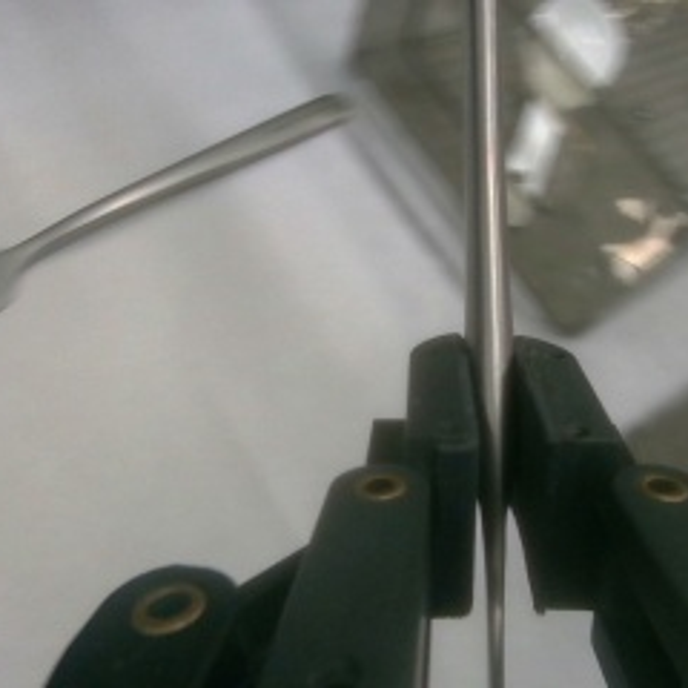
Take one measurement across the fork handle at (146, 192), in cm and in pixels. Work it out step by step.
True span ≈ 12.5 cm
Endpoints: (16, 251), (345, 103)
Apparent span = √((345 - 16)² + (251 - 103)²) = 361 px
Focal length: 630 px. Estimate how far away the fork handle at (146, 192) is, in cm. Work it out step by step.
Depth = focal length × true span / apparent span = 630 × 12.5 / 361 = 21.8 cm
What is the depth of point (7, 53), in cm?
20.5
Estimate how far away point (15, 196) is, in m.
0.185
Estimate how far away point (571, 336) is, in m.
0.231
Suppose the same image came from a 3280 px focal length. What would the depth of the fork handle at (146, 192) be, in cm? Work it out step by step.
Depth = focal length × true span / apparent span = 3280 × 12.5 / 361 = 113.6 cm
